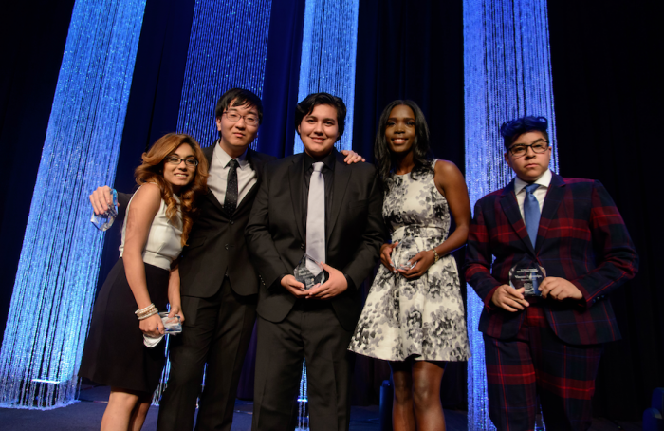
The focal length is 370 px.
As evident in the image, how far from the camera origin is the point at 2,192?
125 inches

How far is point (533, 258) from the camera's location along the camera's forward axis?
1335mm

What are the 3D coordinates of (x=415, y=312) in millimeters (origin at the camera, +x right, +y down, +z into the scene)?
(305, 354, 1341)

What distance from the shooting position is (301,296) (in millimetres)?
1307

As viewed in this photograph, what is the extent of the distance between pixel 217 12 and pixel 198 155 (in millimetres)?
2354

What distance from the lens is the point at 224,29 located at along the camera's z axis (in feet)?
10.6

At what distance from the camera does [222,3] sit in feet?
10.8

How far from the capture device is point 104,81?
299 centimetres

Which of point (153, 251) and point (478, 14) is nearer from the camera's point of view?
point (153, 251)

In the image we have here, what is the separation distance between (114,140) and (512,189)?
288 cm

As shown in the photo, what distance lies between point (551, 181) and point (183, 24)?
11.2ft

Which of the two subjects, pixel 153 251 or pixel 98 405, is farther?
pixel 98 405

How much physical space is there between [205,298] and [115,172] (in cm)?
198

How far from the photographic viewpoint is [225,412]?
1513mm

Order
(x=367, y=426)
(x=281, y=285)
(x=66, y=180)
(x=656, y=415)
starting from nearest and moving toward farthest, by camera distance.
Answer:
(x=281, y=285), (x=656, y=415), (x=367, y=426), (x=66, y=180)

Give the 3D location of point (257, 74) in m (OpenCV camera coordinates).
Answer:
(-0.63, -1.19, 3.13)

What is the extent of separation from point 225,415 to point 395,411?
0.69 meters

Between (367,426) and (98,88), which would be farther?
(98,88)

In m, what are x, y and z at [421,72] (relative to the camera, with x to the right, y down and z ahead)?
(0.75, -1.20, 3.10)

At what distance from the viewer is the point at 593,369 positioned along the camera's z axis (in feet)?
4.02

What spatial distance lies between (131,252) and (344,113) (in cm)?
101

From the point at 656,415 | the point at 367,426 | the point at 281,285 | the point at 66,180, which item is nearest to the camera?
the point at 281,285

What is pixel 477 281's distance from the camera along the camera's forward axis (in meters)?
1.44
